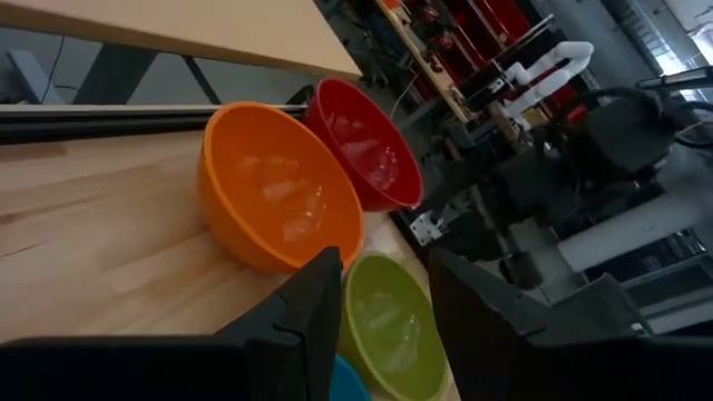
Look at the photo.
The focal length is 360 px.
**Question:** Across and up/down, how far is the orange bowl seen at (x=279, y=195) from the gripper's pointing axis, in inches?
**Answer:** left: 4.6; down: 3.8

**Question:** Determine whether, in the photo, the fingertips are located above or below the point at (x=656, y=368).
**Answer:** above

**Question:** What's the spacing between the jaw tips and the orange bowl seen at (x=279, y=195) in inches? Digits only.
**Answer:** 15.2

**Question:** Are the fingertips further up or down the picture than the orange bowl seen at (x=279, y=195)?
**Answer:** down

